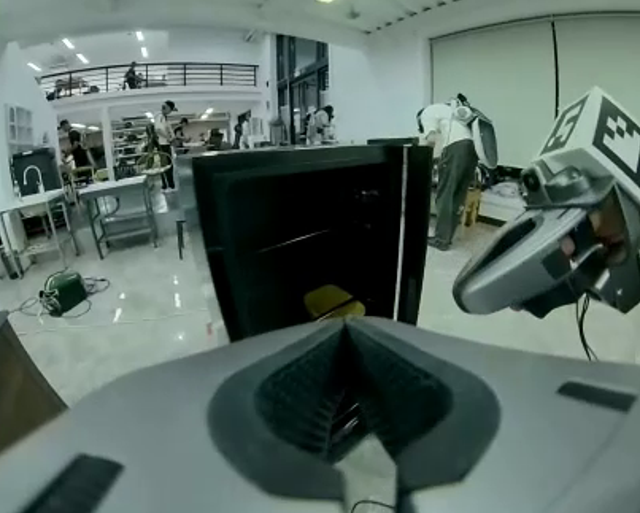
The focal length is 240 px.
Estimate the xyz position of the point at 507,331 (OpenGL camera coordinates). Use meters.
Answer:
(1.095, -0.506, -1.217)

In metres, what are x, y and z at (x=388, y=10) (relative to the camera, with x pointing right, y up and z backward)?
(0.883, 3.295, -2.084)

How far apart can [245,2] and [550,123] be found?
404.2 cm

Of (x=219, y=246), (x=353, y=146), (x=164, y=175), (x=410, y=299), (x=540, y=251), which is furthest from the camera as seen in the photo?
(x=164, y=175)

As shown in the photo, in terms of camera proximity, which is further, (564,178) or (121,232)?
(121,232)

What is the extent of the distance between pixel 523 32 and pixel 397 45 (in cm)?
183.5

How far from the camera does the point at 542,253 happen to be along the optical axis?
111 millimetres

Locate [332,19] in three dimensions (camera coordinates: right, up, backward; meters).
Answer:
(0.110, 3.405, -2.422)

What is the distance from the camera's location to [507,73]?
183.4 centimetres

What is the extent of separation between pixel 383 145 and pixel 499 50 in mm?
3339

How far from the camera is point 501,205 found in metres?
2.380

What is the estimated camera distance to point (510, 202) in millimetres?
2270

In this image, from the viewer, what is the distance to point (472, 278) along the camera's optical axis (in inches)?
5.76

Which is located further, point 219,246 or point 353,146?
point 353,146

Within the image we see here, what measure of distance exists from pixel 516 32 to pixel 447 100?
1.323 metres

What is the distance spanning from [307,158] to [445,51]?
3.734m

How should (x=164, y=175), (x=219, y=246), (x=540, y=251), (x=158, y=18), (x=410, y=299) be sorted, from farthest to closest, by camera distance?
(x=164, y=175) → (x=158, y=18) → (x=410, y=299) → (x=219, y=246) → (x=540, y=251)

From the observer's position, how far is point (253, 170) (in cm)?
28.0

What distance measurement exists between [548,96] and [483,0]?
1.445 meters

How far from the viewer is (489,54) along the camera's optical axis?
1865 millimetres

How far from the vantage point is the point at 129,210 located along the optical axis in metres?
2.456

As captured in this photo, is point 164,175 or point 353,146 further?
point 164,175

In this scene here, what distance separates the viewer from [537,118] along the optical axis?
182.0 cm
